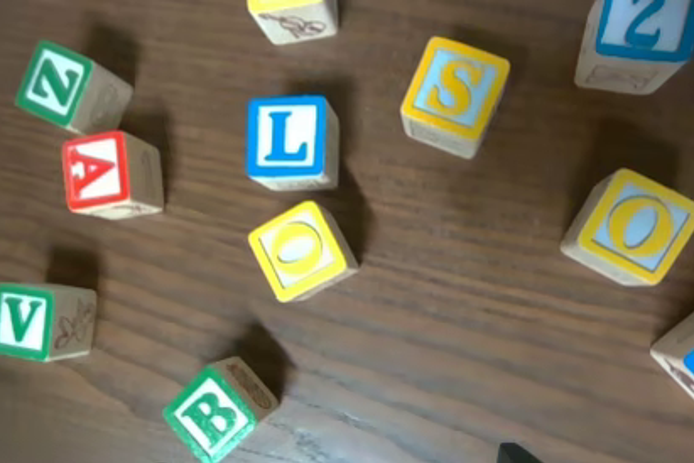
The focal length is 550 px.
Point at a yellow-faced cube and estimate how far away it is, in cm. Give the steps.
Location: (301, 250)
Edge pixels: (263, 273), (339, 231)
Span in the image = √((339 - 263)² + (273 - 231)²) = 87 px
Physical span ≈ 3.3 cm
Depth = focal length × physical span / span in the image = 550 × 3.3 / 87 = 20.9 cm
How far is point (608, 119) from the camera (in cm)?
21.0
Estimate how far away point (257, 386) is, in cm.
23.2
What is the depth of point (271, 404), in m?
0.232
